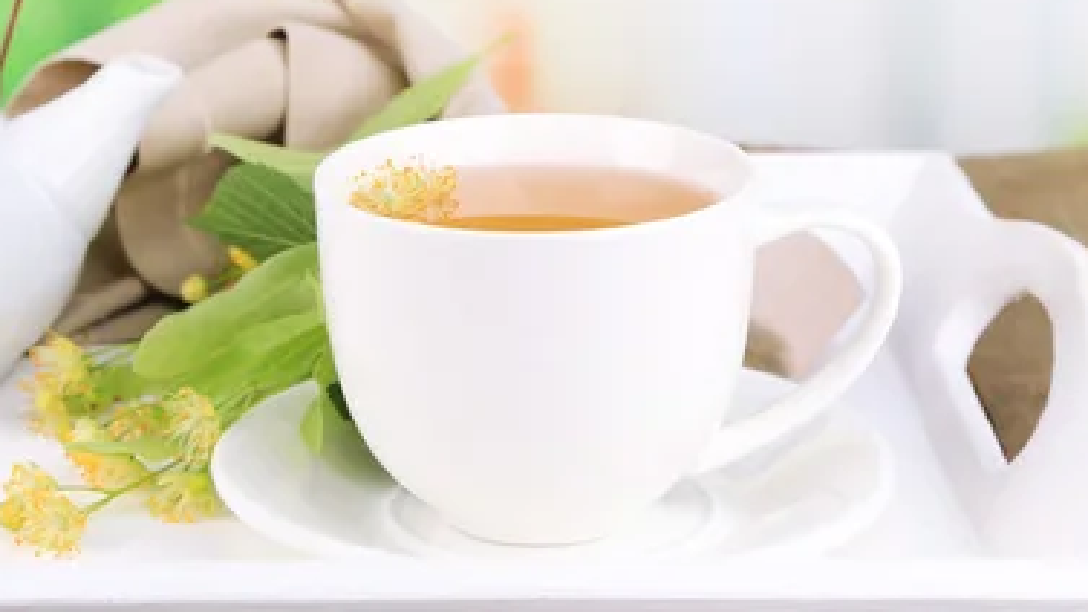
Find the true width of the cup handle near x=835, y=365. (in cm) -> 3.4
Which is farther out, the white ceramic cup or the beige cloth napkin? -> beige cloth napkin
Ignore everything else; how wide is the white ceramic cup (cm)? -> 11.1
